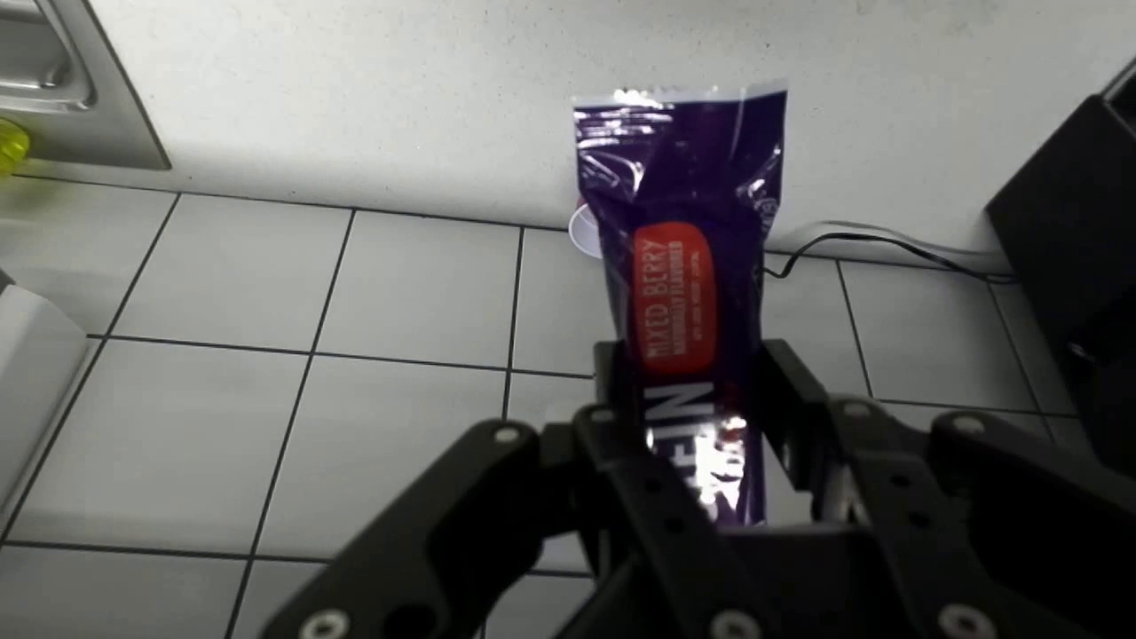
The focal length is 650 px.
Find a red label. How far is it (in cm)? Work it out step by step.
Pixel: (672, 287)
Opposite edges: (668, 222), (680, 373)
Apparent size = √((680 - 668)² + (373 - 222)²) = 151 px
Physical size ≈ 3.6 cm
Distance from the camera = focal length · physical size / apparent size = 650 · 3.6 / 151 = 15.5 cm
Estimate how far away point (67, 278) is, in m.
0.68
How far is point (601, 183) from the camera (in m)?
0.15
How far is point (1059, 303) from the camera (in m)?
0.63
